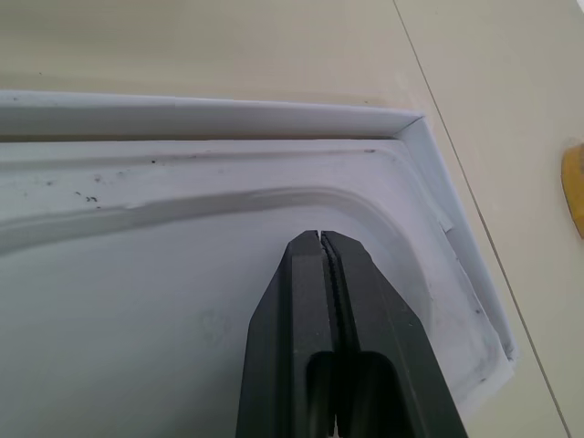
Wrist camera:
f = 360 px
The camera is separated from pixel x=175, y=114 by 0.090 m.
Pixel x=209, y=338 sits 0.083 m from the camera.
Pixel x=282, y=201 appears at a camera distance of 0.104 m.
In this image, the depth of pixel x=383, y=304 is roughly 0.066 m.
